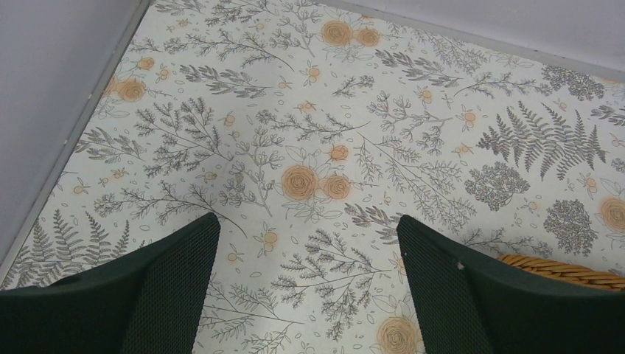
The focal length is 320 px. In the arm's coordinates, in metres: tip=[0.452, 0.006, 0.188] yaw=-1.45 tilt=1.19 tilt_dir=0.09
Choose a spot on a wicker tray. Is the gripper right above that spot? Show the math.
Wicker tray: pixel (565, 272)
Going straight down, the gripper lands at: (299, 253)
Gap right in the image ≈ 0.227 m
Gap up in the image ≈ -0.021 m
Image right, in the arm's axes = (cos(yaw), sin(yaw)) = (cos(-1.45), sin(-1.45)) = (0.121, -0.993)
Image up, in the arm's axes = (-sin(yaw), cos(yaw)) = (0.993, 0.121)
Move = gap right × image right + gap up × image up = 0.227 × (0.121, -0.993) + (-0.021) × (0.993, 0.121) = (0.007, -0.228) m
Goal = tip + move = (0.452, 0.006) + (0.007, -0.228) = (0.459, -0.222) m
Distance to move = √(0.007² + (-0.228)²) = 0.228 m
Lined up (within 0.02 m)? 0.228 ≥ 0.02, so no
